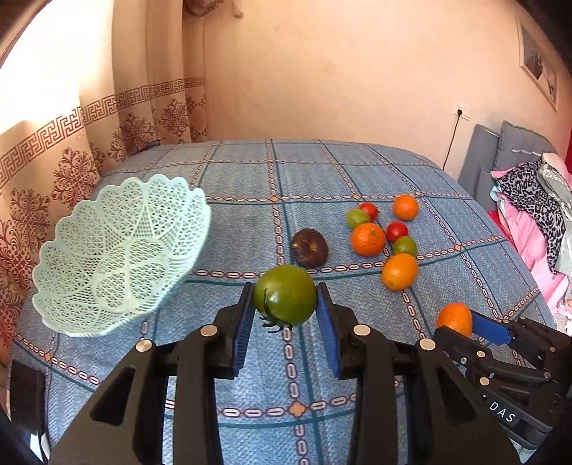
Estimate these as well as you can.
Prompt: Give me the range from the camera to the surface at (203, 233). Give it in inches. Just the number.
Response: 7.0

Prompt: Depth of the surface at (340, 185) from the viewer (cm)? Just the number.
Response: 34.1

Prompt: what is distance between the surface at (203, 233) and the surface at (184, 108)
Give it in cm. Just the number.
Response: 69.3

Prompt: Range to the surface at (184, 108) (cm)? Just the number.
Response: 62.8

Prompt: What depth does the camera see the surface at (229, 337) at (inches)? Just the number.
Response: 2.9

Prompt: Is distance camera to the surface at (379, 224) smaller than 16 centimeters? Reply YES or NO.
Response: NO

